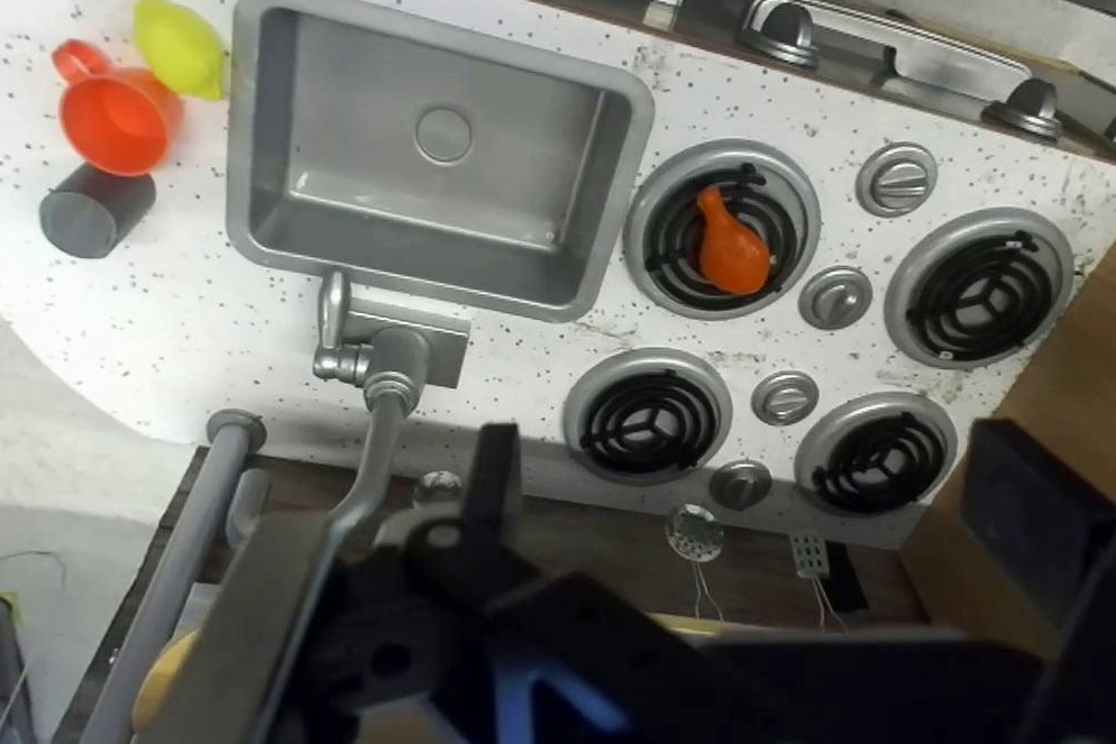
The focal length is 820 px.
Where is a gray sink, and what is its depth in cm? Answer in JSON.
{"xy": [258, 121], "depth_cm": 50.5}
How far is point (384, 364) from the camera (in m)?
0.536
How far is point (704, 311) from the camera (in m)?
0.576
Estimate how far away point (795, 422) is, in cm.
65.4
